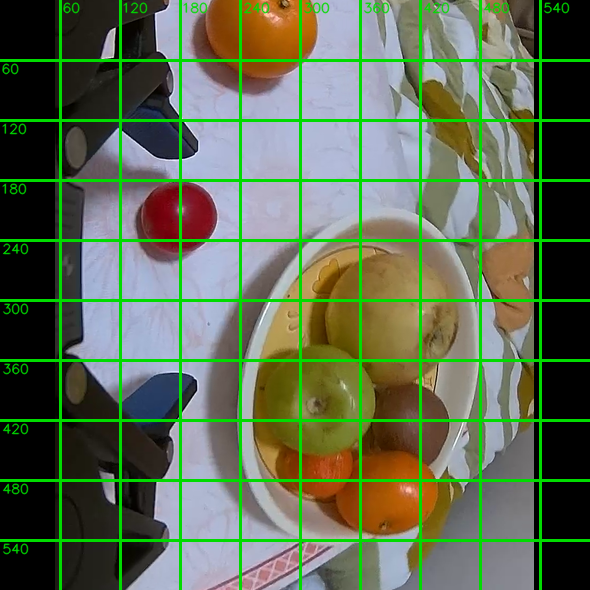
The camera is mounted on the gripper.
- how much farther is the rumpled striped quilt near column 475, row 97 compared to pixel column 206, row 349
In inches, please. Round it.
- 20 in.
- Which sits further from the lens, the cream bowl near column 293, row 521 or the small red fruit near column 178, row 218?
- The cream bowl.
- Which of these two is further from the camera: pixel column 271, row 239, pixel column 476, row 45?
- Pixel column 476, row 45.
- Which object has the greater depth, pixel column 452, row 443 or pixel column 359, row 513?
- Pixel column 452, row 443.
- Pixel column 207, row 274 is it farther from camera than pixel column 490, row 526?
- No.
